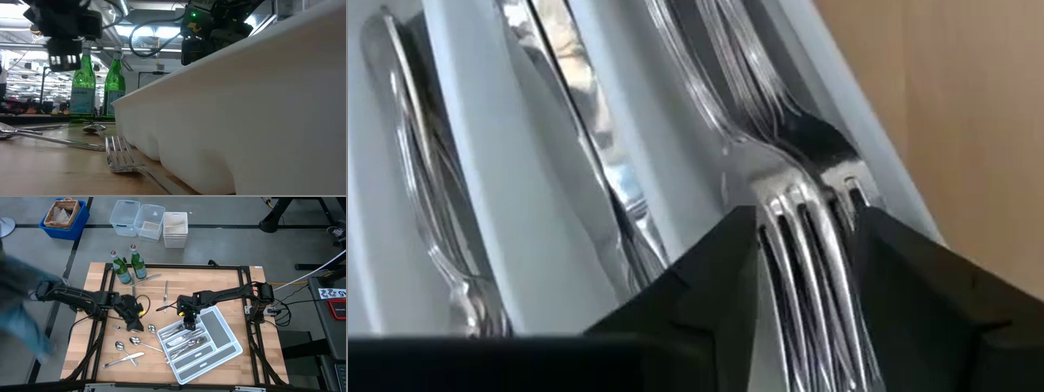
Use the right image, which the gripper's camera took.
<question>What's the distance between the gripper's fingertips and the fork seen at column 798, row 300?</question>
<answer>3.5 cm</answer>
